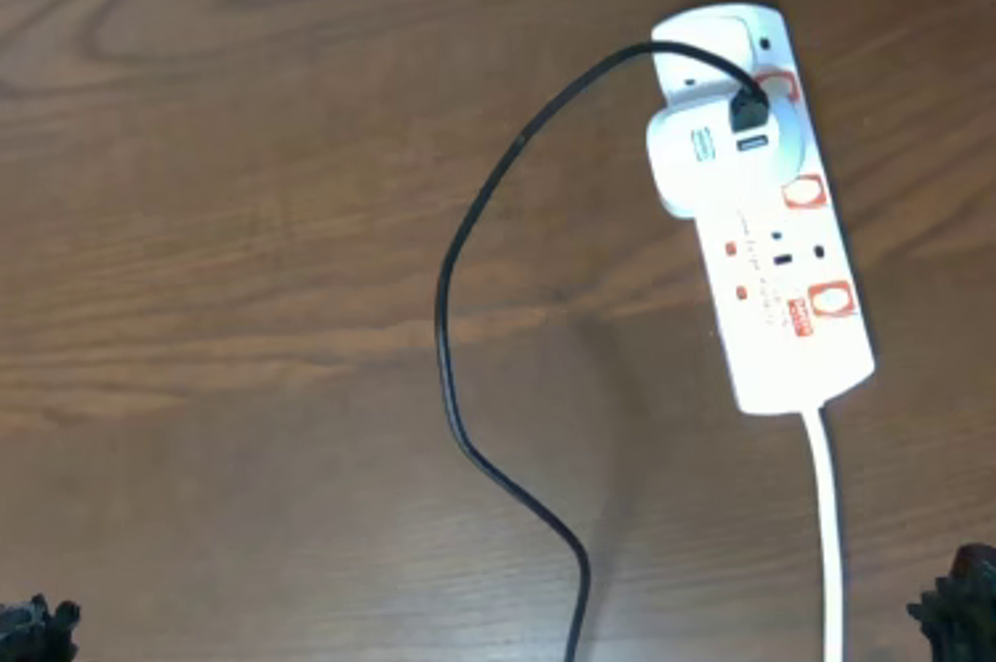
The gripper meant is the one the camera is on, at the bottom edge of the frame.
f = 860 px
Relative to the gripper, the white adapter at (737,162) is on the right.
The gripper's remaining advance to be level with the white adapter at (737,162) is 317 millimetres.
